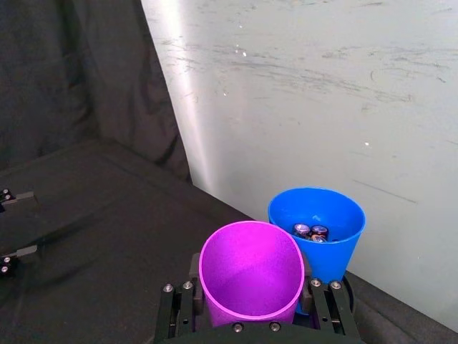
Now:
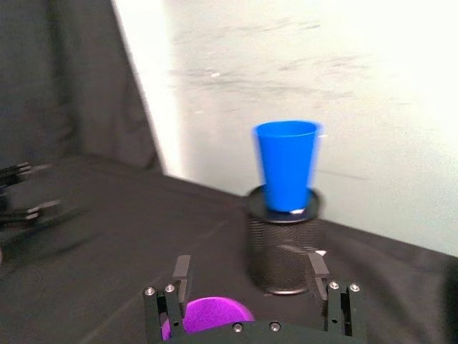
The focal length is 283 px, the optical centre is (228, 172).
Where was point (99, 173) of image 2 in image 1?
[110, 169]
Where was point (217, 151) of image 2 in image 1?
[243, 140]
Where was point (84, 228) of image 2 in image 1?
[84, 250]
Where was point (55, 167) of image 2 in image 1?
[69, 154]
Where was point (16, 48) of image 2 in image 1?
[20, 22]
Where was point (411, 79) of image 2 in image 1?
out of view
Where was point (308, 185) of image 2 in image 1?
hidden
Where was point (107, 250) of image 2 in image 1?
[103, 288]
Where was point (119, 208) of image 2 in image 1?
[124, 225]
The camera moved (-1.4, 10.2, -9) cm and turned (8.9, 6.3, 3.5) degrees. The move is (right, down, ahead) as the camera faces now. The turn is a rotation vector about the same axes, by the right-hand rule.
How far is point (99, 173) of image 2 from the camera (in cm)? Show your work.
Same point in image 1: (110, 169)
Lens distortion: small
Without the rotation = (110, 169) rotated by (-8.9, -6.3, -3.5) degrees = (71, 223)
Disparity in y = 223 − 173 = 50 px
Pixels from centre = 223 − 172 = 51 px
Depth = (focal length × move down − pixels from centre × move ahead) / disparity = (283 × 10.2 − 51 × (-9)) / 50 = (2886.6 − (-459)) / 50 = 3345.6 / 50 = 66.9 cm
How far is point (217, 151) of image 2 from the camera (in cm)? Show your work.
Same point in image 1: (243, 140)
Lens distortion: small
Without the rotation = (243, 140) rotated by (-8.9, -6.3, -3.5) degrees = (211, 184)
Disparity in y = 184 − 151 = 33 px
Pixels from centre = 184 − 172 = 12 px
Depth = (focal length × move down − pixels from centre × move ahead) / disparity = (283 × 10.2 − 12 × (-9)) / 33 = (2886.6 − (-108)) / 33 = 2994.6 / 33 = 90.7 cm
